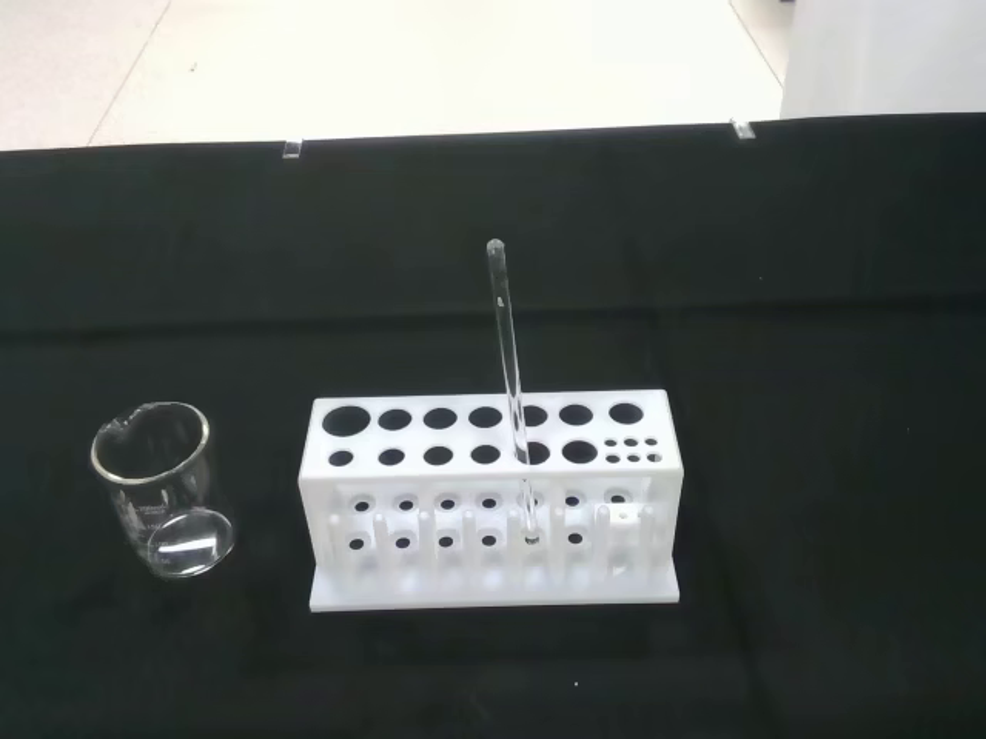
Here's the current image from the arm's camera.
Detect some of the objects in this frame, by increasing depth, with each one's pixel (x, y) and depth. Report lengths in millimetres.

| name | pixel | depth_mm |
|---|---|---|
| white test tube rack | [421, 501] | 568 |
| glass beaker | [156, 465] | 602 |

